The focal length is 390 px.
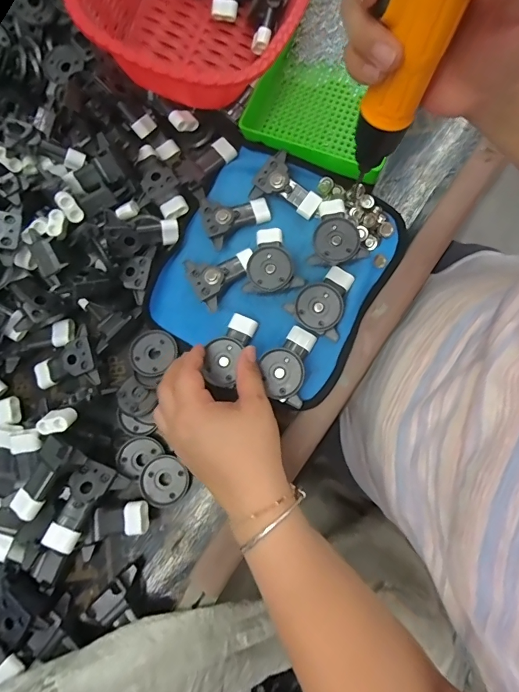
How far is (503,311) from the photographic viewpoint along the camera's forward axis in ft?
0.94

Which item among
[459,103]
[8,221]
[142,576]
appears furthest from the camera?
[142,576]

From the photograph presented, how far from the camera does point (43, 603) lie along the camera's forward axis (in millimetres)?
380

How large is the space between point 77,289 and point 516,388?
0.35 metres

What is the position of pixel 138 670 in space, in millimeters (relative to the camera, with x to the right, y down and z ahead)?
(-89, 240, 350)

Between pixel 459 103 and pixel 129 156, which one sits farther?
pixel 129 156

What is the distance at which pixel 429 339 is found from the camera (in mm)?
336

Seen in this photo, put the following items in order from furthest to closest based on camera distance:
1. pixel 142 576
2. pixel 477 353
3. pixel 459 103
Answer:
1. pixel 142 576
2. pixel 477 353
3. pixel 459 103

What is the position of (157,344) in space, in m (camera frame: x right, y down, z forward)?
(-0.096, -0.006, 0.390)

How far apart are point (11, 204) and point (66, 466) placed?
0.23 meters

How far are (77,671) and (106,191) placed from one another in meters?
0.38

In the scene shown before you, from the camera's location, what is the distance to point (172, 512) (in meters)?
0.39

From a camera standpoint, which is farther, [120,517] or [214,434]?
[120,517]

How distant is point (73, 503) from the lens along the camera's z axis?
36.9 centimetres

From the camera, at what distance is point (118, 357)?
40.5cm

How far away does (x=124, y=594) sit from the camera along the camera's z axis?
0.38 m

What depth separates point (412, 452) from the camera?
1.087ft

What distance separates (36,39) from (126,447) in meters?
0.42

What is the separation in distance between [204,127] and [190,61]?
0.210 ft

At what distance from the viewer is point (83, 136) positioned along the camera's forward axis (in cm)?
36.6

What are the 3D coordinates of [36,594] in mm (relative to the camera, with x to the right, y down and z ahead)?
(-181, 199, 380)

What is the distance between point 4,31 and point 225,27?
0.23 metres

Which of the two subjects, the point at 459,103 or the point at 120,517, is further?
the point at 120,517
